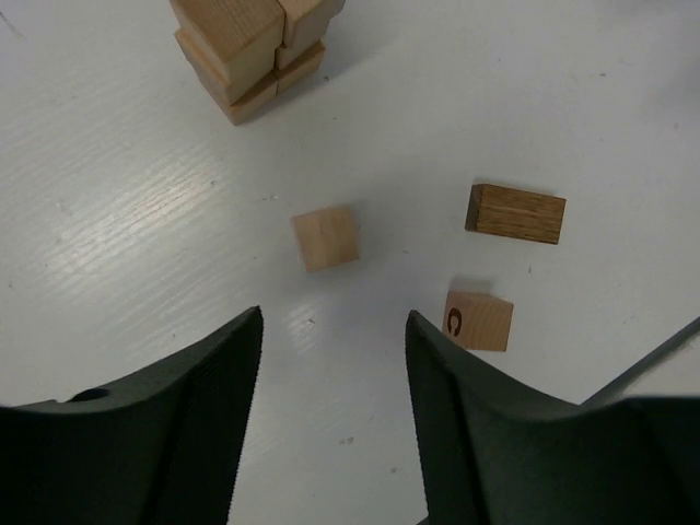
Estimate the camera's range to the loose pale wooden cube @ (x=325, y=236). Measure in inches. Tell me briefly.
The estimated depth of the loose pale wooden cube @ (x=325, y=236) from the camera is 8.9 in.
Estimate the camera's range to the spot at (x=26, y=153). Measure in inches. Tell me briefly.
The estimated depth of the spot at (x=26, y=153) from the camera is 8.7 in.
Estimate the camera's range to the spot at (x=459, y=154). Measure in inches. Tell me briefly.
The estimated depth of the spot at (x=459, y=154) from the camera is 10.5 in.
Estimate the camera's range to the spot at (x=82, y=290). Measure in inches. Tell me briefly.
The estimated depth of the spot at (x=82, y=290) from the camera is 9.2 in.
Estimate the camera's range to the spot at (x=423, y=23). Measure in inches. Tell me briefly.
The estimated depth of the spot at (x=423, y=23) from the camera is 9.9 in.
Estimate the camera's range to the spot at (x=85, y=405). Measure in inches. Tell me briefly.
The estimated depth of the spot at (x=85, y=405) from the camera is 2.7 in.
